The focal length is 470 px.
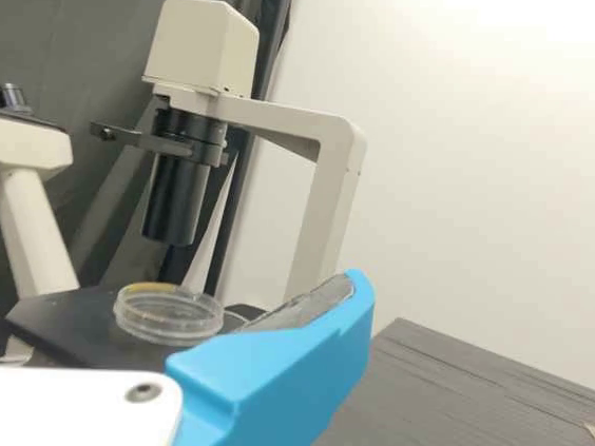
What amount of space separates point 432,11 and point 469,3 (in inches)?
3.22

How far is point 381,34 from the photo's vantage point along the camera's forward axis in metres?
1.149

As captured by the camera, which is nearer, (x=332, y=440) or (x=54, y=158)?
(x=332, y=440)

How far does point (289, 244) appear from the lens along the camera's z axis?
1236 millimetres

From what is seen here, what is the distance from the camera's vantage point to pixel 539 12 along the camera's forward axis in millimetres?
1014

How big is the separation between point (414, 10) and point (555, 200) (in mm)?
536

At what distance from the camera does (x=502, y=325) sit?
3.372ft

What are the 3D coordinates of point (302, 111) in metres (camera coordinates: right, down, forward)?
(0.003, -0.083, 0.352)

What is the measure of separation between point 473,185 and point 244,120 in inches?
31.78

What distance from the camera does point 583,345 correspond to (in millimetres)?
967

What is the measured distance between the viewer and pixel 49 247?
44.4 cm

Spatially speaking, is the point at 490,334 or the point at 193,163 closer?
the point at 193,163

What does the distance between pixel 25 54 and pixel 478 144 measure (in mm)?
887

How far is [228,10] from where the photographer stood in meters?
0.376

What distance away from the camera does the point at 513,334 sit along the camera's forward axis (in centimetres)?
101.9

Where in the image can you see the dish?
(170, 314)

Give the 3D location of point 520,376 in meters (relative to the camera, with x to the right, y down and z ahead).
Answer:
(0.319, 0.220, 0.685)
